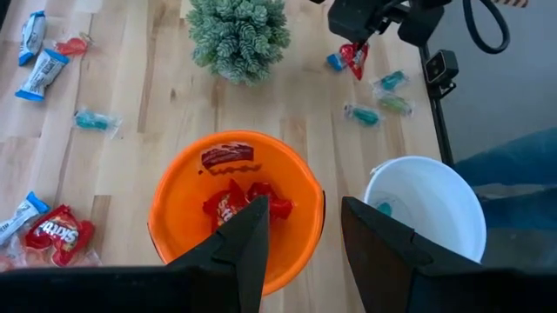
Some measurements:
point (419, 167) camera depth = 35.2 cm
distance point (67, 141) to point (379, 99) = 49.7 cm
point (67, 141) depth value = 40.6 cm
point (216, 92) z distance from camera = 45.9 cm
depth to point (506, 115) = 154.5 cm
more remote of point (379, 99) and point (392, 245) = point (379, 99)
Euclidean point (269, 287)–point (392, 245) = 21.7 cm
